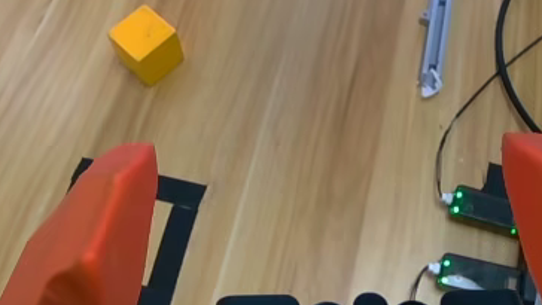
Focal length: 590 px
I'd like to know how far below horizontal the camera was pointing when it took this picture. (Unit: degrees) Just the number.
65

